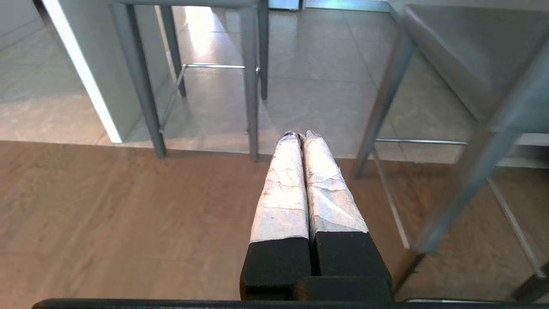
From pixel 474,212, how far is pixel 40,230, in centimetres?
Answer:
roughly 131.7 cm
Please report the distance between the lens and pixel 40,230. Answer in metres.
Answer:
0.775 m.
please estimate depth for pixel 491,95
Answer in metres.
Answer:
It's 0.357 m away.
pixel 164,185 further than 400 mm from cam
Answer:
yep
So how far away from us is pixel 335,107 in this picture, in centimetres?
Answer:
It's roughly 128.6 cm from the lens.
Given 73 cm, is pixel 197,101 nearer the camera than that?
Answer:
nope
